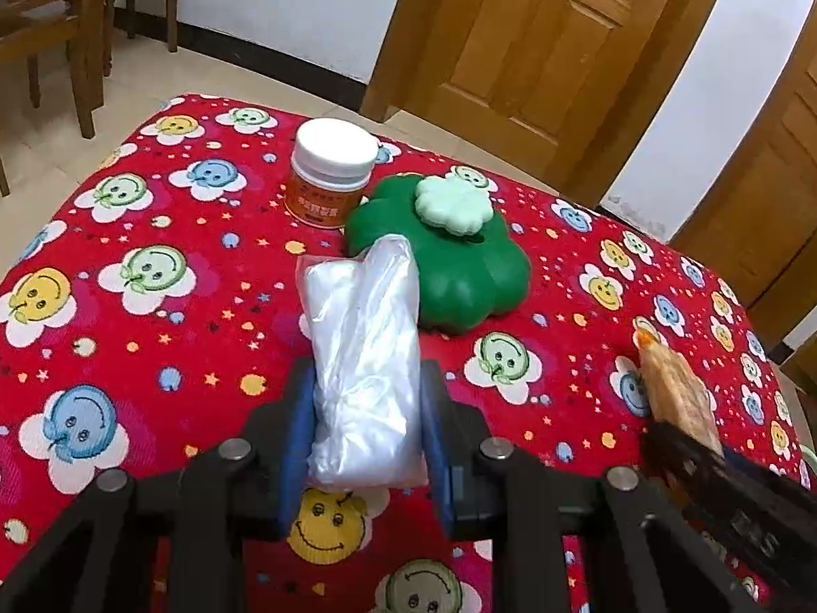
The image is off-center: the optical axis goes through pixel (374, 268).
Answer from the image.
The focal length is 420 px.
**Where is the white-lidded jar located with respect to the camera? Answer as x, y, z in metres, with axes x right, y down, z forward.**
(-0.017, -0.047, 0.184)

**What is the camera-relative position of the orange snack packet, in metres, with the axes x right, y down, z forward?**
(0.151, 0.063, 0.159)

